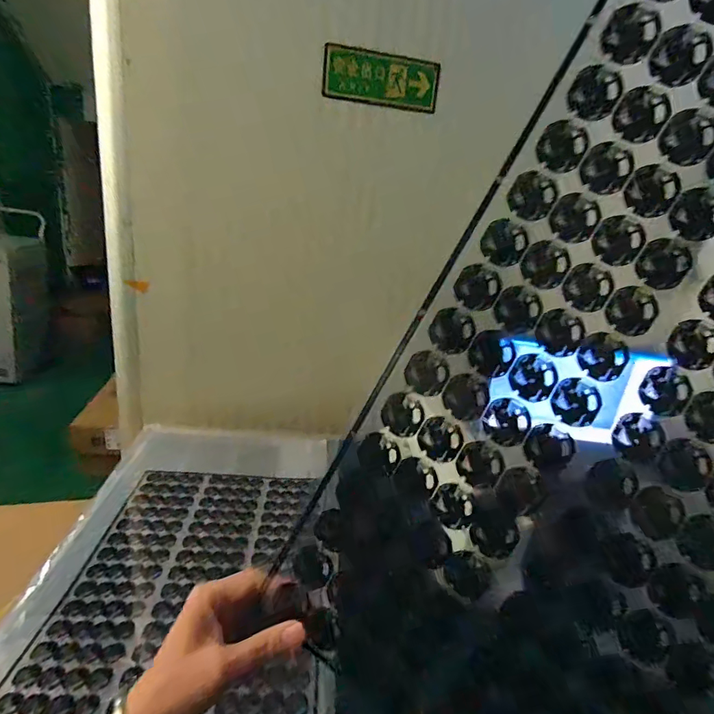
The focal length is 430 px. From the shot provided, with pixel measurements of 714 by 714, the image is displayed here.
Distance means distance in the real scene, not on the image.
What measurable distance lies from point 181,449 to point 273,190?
2.398 feet

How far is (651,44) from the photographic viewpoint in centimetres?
22.5

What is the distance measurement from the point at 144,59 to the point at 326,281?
0.669 metres

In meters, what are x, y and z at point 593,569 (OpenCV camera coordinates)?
(0.146, 0.129, 0.272)

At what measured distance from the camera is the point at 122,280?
1.118 meters

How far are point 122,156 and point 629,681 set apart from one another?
1228mm

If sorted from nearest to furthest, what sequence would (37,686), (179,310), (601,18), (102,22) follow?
(601,18)
(37,686)
(102,22)
(179,310)

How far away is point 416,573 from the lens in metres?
0.314

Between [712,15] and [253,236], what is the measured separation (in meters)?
1.087

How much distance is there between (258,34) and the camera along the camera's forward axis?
0.940 m

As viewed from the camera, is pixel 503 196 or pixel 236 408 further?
pixel 236 408

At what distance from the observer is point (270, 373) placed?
4.186ft

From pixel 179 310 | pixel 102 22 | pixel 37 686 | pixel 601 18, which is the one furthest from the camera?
pixel 179 310

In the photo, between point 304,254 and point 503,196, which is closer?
point 503,196

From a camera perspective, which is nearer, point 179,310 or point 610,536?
point 610,536

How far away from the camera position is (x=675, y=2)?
8.50 inches

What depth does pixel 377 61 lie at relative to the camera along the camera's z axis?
983mm

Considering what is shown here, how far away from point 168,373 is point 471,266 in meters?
1.114

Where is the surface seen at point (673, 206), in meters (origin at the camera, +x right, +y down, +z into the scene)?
(0.191, -0.091, 0.246)

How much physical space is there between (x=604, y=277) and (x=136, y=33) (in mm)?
1109

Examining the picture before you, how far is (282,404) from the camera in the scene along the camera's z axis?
4.211 ft

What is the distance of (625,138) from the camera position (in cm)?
24.2

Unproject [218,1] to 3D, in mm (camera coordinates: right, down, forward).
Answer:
(-307, -788, 894)
